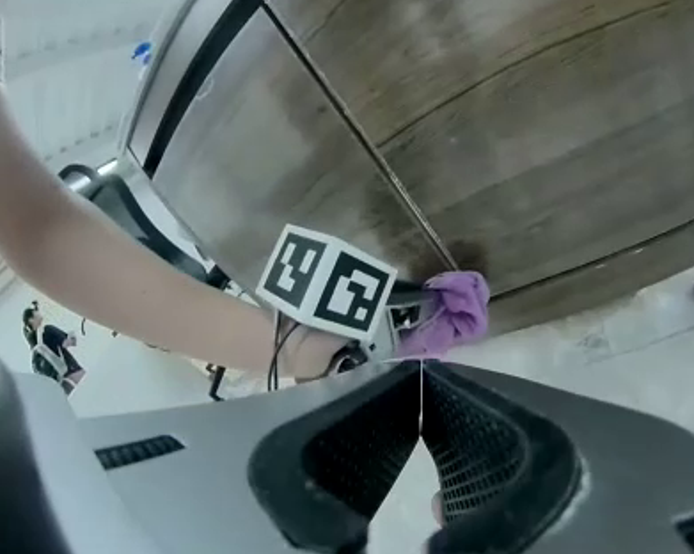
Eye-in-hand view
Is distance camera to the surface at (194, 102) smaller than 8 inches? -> no
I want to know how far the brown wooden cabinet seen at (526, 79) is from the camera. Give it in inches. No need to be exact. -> Approximately 6 inches.
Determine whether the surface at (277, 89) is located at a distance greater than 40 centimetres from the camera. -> no
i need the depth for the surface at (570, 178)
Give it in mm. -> About 193 millimetres from the camera.
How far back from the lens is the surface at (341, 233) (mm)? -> Approximately 354 millimetres.
